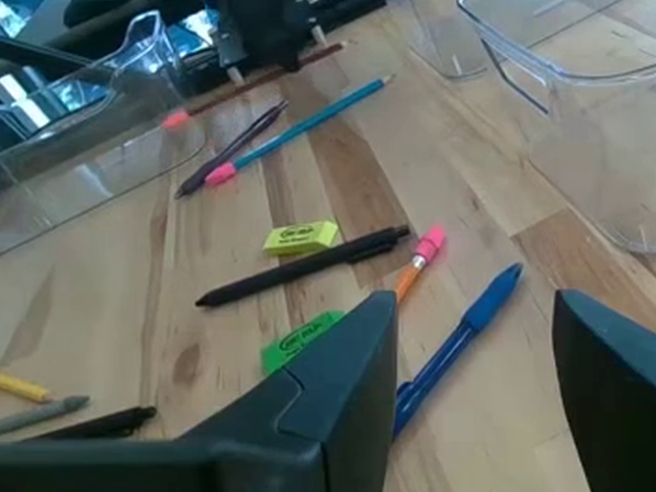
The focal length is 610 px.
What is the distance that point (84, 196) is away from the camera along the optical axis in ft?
1.950

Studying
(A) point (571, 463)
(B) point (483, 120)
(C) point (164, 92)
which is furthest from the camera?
(C) point (164, 92)

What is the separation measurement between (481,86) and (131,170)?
13.11 inches

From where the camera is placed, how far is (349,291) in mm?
351

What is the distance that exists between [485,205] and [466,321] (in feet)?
0.304

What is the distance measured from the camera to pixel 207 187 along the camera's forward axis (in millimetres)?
531

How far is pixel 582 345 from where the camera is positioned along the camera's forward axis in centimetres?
8.6

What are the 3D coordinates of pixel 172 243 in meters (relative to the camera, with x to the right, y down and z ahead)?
(-0.116, -0.003, 0.485)

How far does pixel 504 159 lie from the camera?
37.6 cm

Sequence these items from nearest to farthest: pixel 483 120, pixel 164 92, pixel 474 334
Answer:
pixel 474 334
pixel 483 120
pixel 164 92

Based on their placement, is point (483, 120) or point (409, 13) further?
point (409, 13)

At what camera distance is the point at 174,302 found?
423 mm

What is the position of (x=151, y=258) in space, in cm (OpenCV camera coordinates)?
(-13.0, 0.8, 48.2)

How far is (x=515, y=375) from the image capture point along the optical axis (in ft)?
0.851

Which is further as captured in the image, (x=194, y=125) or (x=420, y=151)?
(x=194, y=125)

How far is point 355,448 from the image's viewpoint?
7.0 cm

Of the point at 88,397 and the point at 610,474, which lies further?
the point at 88,397

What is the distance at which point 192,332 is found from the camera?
0.389 meters

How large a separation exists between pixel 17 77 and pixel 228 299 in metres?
0.501

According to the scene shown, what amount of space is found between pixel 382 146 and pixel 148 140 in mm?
242

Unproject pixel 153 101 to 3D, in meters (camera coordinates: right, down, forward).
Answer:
(-0.155, -0.131, 0.568)

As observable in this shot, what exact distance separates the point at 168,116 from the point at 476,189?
13.00 inches

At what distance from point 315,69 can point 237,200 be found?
0.696 feet
